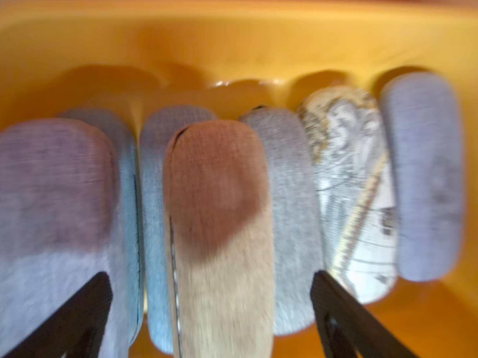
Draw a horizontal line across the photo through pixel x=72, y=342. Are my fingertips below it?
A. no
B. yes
A
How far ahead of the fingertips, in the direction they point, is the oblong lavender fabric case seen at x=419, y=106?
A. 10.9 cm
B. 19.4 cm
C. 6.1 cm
A
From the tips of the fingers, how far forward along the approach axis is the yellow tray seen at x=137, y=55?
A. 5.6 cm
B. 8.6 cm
B
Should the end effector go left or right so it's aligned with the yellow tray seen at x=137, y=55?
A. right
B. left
B
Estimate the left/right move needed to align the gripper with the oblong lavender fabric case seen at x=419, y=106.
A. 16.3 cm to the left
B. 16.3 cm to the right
B
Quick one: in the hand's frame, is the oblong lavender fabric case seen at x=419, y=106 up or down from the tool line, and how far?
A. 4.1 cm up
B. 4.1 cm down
A
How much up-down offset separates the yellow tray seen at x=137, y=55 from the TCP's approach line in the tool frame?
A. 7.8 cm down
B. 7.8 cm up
B
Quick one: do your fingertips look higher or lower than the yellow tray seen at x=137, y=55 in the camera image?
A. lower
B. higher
A
